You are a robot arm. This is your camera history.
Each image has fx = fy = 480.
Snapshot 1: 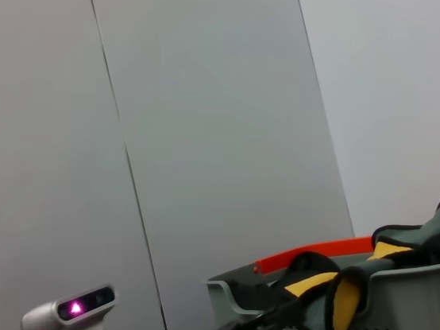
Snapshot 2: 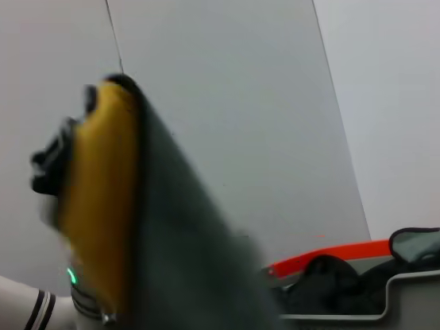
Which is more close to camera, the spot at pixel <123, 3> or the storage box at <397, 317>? storage box at <397, 317>
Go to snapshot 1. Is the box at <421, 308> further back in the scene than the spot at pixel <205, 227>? No
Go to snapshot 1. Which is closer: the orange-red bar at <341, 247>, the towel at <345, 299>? towel
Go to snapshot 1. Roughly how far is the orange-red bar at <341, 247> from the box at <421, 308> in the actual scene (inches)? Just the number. 13.3
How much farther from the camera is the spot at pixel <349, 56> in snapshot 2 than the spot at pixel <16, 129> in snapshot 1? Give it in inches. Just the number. 6.3
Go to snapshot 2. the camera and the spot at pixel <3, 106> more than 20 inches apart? Yes
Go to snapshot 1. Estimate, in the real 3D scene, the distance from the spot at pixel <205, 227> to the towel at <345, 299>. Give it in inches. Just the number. 16.5
